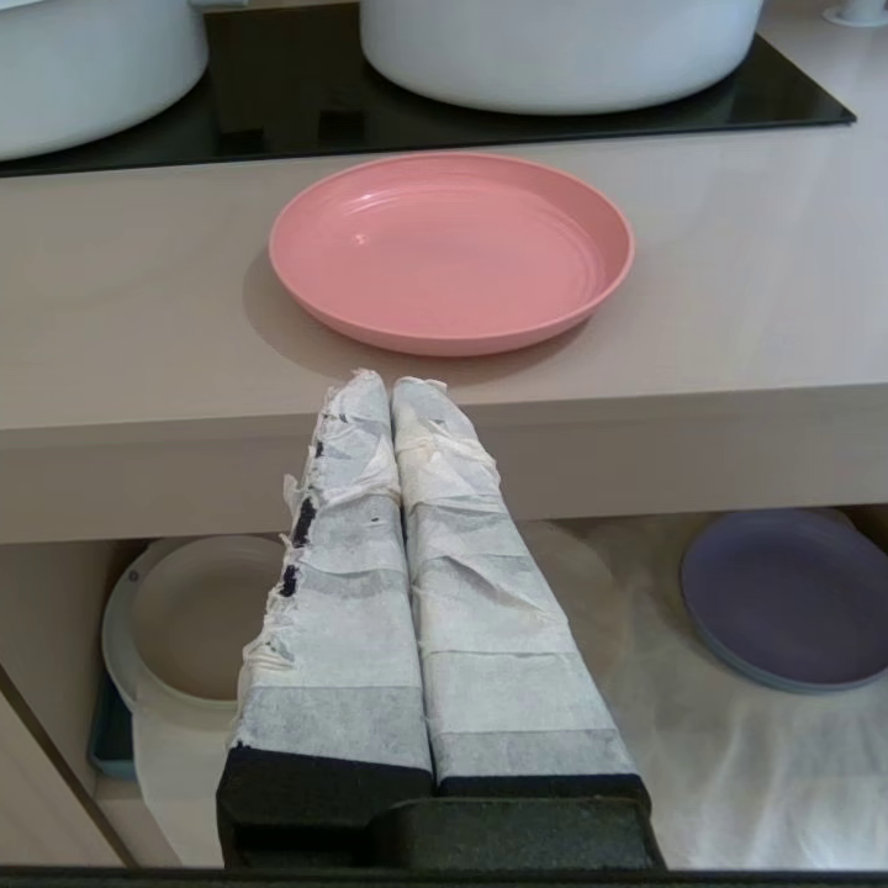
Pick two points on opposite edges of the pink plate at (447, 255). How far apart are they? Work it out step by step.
Physical size: about 19.5 cm
Endpoints: (269, 255), (634, 255)
Size in pixels = 634 - 269 = 365 px
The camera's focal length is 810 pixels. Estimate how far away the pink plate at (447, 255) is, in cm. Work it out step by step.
Depth = focal length * physical size / size in pixels = 810 * 19.5 / 365 = 43.3 cm
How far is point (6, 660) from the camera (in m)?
0.582
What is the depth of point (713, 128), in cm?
57.5
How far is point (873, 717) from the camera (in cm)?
70.3
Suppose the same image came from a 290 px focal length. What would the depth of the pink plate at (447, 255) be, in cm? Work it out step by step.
Depth = focal length * physical size / size in pixels = 290 * 19.5 / 365 = 15.5 cm
